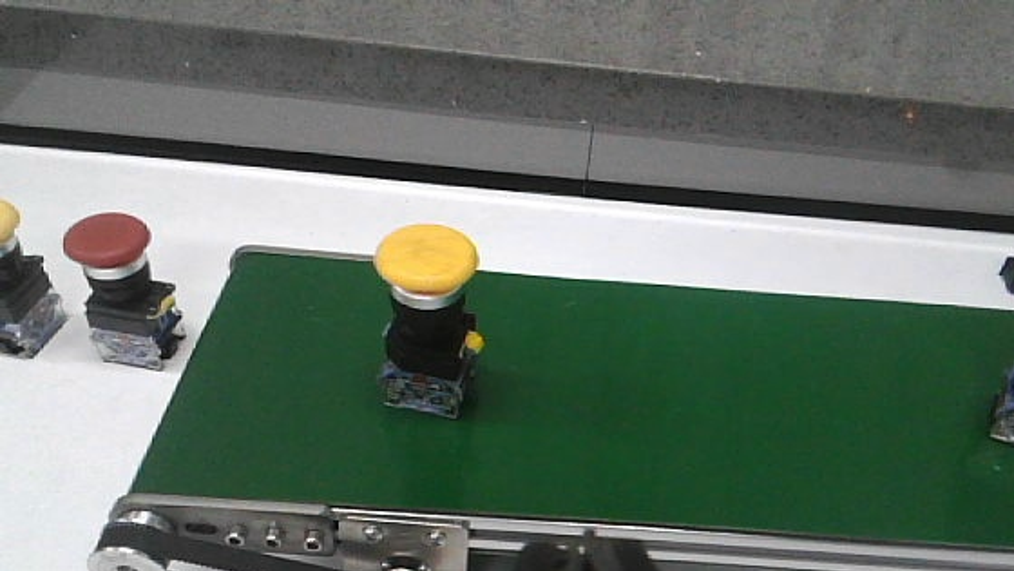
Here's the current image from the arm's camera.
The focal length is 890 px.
From the camera's view, the space between the yellow cap seen at <424, 258> and the red button seen at <111, 240> lies on which side of the red button seen at <111, 240>, left or right? Answer in JSON.
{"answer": "right"}
Would the red button seen at <111, 240> be in the half of this photo touching the neighbouring image if the neighbour went on the right? Answer in JSON.
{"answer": "no"}
